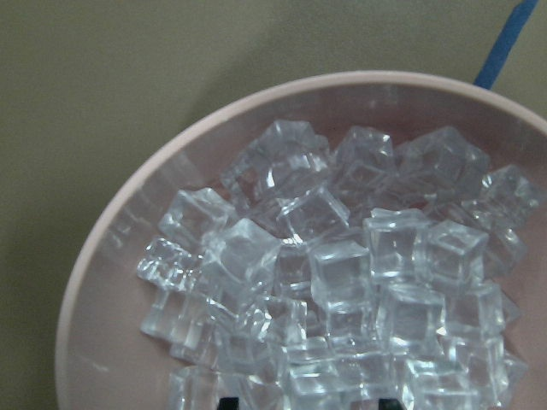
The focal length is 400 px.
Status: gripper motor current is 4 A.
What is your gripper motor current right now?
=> My gripper motor current is 4 A.
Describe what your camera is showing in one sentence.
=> A pale pink bowl holding a pile of clear, ice-like cubes sits on a dull brownish surface, with a blue strip near the top right.
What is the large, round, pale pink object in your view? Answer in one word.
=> Bowl
What's the length of the vector from point 419,154 to point 321,46? [centimetres] A rough figure will do. Tell me briefly.
=> The distance is about 9 cm.
Point 202,193 to the pink bowl at 129,214, how far? [centimetres] A rough figure will do. Tell me briefly.
=> Estimated: 4 cm.
Which is the more faraway one, point 357,26 or the pink bowl at 129,214? Tell me briefly.
=> I think point 357,26.
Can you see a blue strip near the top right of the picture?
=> Yes, there is a blue strip near the top right.
